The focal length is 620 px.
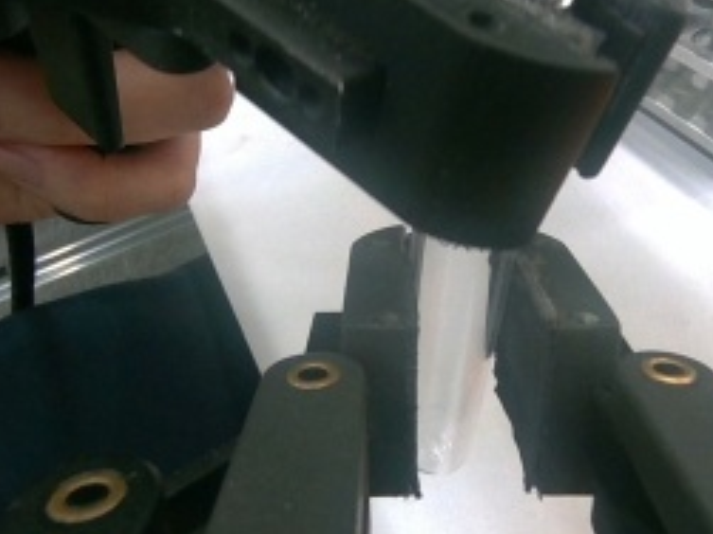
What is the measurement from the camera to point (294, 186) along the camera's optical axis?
0.30m

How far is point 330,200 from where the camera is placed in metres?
0.29

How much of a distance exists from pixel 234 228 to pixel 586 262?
0.15 metres

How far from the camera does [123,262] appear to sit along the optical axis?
1.26 m

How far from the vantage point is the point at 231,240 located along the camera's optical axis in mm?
284

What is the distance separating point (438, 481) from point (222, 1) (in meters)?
0.16

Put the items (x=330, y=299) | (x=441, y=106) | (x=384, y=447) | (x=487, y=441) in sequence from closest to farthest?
(x=441, y=106) → (x=384, y=447) → (x=487, y=441) → (x=330, y=299)

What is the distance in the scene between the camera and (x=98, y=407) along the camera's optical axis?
0.968ft

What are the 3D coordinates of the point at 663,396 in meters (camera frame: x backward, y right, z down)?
(-0.065, 0.034, 0.014)

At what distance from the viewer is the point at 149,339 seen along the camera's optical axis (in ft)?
1.04

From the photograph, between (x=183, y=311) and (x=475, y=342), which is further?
(x=183, y=311)

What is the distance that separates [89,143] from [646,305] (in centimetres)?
18.8

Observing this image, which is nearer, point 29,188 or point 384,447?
point 384,447

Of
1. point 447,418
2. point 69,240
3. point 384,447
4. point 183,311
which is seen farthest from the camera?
point 69,240

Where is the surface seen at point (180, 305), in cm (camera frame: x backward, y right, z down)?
(-33.2, -9.2, 2.0)

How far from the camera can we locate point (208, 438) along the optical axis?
0.946 feet

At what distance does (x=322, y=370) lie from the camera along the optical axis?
0.243 ft

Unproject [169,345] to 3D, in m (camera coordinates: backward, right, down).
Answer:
(-0.316, -0.093, 0.039)

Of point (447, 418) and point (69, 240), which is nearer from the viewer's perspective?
point (447, 418)

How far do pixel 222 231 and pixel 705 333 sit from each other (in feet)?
0.67

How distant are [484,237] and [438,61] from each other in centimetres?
1.9

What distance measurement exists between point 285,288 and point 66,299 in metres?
0.15

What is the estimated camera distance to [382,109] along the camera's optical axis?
6.3 cm
